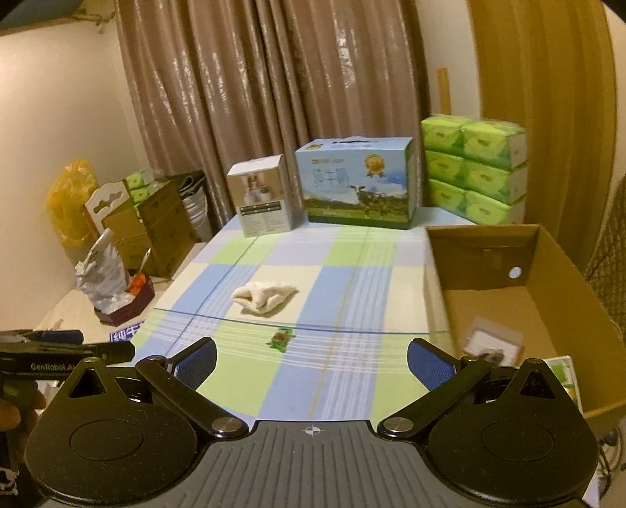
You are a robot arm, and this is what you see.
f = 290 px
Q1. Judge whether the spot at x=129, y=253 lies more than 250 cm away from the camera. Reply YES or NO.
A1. NO

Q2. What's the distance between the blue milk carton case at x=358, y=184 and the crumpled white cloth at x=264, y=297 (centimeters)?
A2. Looks like 34.9 cm.

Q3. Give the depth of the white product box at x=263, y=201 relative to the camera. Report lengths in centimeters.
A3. Roughly 71.6 cm from the viewpoint.

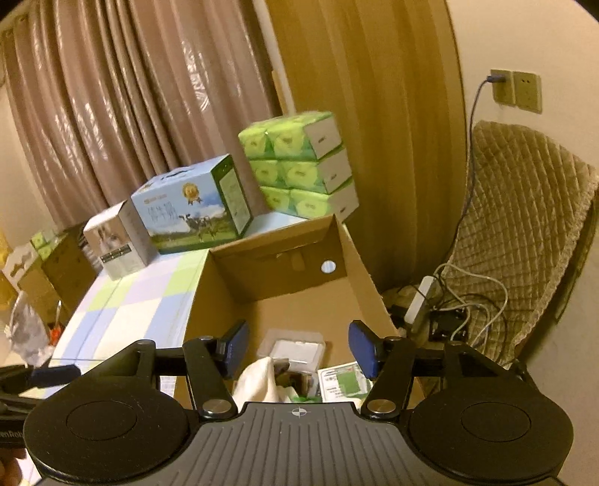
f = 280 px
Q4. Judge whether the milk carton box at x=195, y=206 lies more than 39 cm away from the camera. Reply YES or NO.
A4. YES

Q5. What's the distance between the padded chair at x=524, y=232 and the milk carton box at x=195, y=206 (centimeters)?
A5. Looks like 77.1 cm.

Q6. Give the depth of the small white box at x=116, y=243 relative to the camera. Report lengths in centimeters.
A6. Roughly 65.7 cm from the viewpoint.

